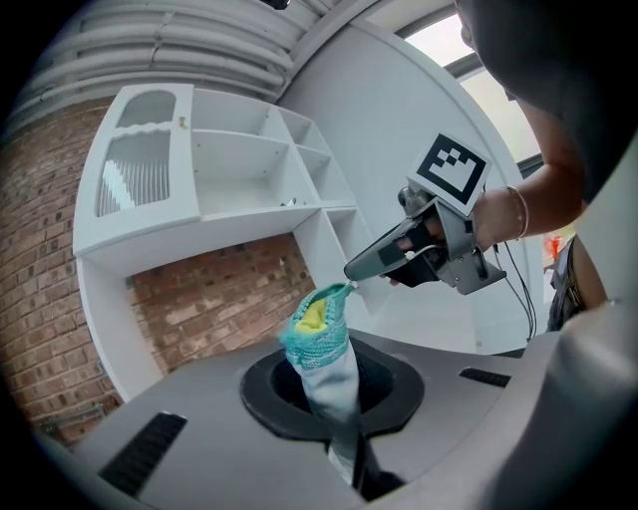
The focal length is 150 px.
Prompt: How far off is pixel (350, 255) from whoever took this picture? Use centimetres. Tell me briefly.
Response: About 85.1 cm.

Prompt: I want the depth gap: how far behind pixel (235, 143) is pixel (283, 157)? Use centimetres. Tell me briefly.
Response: Depth difference is 17.3 cm.

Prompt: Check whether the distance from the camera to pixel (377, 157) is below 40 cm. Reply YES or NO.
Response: NO

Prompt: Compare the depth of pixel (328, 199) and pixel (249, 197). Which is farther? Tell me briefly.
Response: It's pixel (328, 199).

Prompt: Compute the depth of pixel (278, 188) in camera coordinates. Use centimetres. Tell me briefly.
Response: Around 67.6 cm.

